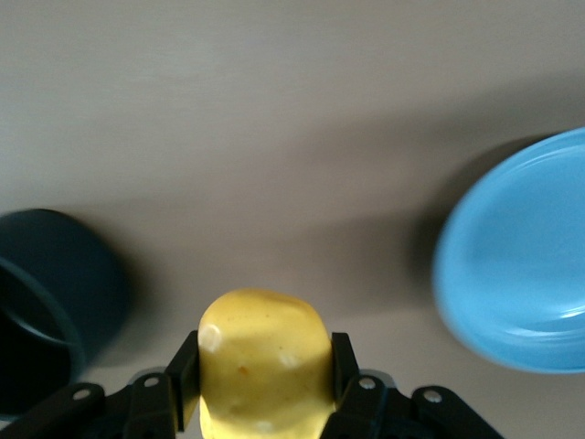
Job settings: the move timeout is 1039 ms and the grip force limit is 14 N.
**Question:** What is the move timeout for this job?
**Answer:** The move timeout is 1039 ms.

**Question:** In the actual world, the potato at <265, 360> is how far from the flat blue plate at <521, 255>? Tell me briefly.
**Answer:** About 23.6 cm.

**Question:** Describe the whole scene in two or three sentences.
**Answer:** A black gripper holds a rounded yellow object above a plain, pale surface. A light blue dish is on the right, and a dark, hollow, cup-like container is on the left. Soft shadows fall across the surface.

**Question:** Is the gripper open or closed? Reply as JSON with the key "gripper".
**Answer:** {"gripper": "closed"}

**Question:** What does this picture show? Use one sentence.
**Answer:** It shows a black gripper with a yellow, rounded object between its fingers, with a blue dish and a dark container on a pale surface.

